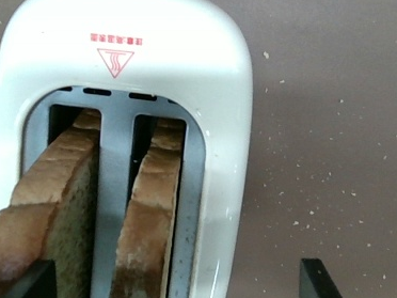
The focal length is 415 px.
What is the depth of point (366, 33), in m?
0.344
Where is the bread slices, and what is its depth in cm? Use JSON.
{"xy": [147, 246], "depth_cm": 14.5}
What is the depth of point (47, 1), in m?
0.188
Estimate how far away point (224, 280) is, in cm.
21.5
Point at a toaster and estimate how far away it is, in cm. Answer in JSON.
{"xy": [126, 20], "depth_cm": 18.6}
